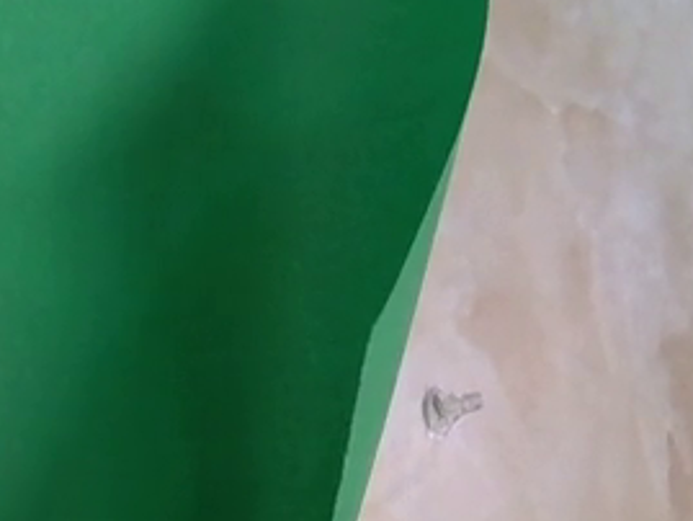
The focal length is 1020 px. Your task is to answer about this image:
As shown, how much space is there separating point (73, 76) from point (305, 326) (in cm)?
3.6

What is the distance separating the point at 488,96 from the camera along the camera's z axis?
0.529 ft

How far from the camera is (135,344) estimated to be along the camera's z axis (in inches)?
3.84

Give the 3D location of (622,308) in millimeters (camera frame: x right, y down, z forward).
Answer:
(49, 9, 185)

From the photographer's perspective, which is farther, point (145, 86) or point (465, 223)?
point (465, 223)

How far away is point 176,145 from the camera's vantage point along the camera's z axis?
4.14 inches

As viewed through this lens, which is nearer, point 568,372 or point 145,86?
point 145,86

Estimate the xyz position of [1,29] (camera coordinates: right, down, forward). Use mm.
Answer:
(-31, -21, 92)

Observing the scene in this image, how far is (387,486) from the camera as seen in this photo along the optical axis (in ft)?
0.413

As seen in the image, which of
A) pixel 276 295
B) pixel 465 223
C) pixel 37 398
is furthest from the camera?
pixel 465 223

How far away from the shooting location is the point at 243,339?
107mm

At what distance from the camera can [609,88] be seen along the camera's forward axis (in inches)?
7.71

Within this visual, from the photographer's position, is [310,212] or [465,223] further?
[465,223]

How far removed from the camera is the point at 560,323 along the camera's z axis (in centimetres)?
16.7

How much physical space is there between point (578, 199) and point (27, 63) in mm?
110

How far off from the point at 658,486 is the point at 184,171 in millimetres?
120

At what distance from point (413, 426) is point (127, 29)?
62 mm

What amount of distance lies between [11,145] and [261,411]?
0.123 ft

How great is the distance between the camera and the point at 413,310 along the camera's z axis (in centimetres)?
13.2

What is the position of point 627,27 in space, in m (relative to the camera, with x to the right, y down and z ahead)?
(0.055, -0.045, 0.207)

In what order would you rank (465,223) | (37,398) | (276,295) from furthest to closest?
(465,223), (276,295), (37,398)

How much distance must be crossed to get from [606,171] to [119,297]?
117 mm

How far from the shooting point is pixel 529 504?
0.151 m
